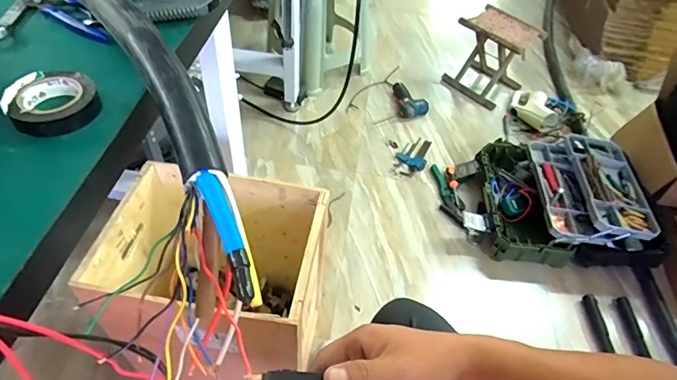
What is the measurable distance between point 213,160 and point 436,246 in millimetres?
1109

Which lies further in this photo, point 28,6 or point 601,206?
point 601,206

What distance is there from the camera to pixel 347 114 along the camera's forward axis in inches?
70.56

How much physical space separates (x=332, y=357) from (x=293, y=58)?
4.708ft

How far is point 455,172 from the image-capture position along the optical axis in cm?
156.1

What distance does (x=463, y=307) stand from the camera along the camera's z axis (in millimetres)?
1283

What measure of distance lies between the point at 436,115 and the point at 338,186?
2.024 feet

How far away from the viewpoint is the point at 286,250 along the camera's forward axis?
102.4 centimetres

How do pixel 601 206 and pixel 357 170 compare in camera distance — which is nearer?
pixel 601 206

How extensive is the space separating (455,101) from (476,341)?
176.4 centimetres

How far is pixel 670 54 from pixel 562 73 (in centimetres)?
44.8

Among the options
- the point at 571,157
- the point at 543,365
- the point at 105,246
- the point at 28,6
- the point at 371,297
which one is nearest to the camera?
the point at 543,365

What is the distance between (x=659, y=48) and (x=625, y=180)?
3.568ft

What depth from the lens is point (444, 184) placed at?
155.1 cm

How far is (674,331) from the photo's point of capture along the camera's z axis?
125.9cm

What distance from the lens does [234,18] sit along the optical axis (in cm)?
235.0

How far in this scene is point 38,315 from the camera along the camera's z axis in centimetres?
114.3

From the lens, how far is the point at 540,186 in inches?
55.82

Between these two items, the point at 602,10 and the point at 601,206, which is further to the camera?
the point at 602,10

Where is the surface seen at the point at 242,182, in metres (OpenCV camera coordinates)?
(-0.188, -0.015, 0.872)

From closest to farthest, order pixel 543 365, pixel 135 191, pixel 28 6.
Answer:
pixel 543 365
pixel 28 6
pixel 135 191

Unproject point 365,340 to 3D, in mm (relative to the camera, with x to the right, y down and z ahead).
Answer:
(22, 123, 355)

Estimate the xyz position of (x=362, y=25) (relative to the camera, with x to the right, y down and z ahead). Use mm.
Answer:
(116, -782, 2112)
